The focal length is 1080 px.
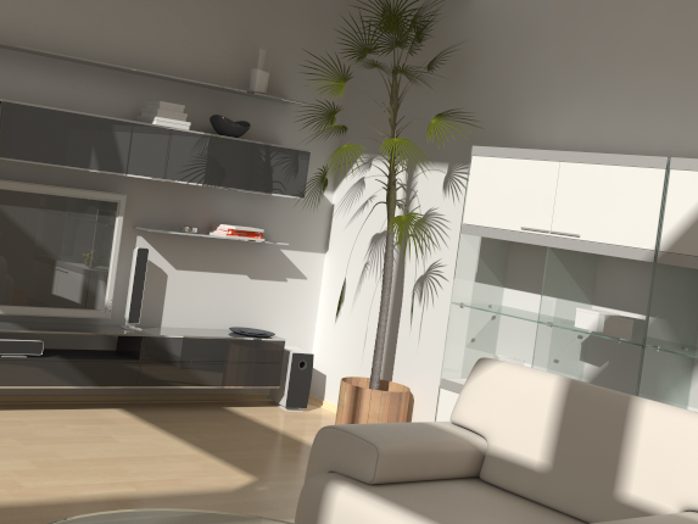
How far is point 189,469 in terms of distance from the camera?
5199 mm

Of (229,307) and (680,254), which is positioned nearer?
(680,254)

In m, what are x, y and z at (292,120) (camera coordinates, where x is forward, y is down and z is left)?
(7.02, -0.93, 0.37)

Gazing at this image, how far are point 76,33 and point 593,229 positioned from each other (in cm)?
304

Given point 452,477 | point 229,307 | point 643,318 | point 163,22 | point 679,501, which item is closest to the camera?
point 679,501

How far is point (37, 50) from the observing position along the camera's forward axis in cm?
565

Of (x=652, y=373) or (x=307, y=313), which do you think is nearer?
(x=652, y=373)

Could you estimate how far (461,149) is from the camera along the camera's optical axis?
6423mm

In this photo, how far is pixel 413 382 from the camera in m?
6.61

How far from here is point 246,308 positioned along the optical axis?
6.98 metres

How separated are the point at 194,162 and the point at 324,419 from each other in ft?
6.00

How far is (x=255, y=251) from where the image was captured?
6965mm

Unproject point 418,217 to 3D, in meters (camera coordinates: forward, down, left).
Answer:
(6.07, -0.25, -0.39)

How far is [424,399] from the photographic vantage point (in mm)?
6524

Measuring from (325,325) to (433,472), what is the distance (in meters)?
3.45

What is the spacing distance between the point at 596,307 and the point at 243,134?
236cm

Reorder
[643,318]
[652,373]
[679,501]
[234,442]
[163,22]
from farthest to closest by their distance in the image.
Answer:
[163,22], [234,442], [643,318], [652,373], [679,501]

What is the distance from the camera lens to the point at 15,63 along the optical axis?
5.78m

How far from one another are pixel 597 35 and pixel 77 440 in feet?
11.2

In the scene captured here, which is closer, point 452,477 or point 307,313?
point 452,477

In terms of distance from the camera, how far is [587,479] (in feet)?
12.0

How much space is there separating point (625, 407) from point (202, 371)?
3.31 metres

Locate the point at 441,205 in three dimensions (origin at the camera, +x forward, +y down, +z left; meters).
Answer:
(6.52, -0.34, -0.55)
